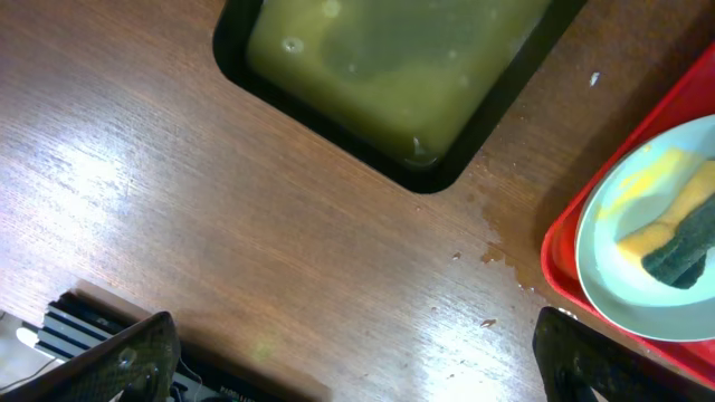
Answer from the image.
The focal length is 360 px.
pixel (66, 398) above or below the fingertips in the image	below
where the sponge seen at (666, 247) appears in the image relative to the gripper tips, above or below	above
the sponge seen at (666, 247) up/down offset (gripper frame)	down 85 mm
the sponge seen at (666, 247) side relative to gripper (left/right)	right
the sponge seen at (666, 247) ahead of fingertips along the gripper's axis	169 mm
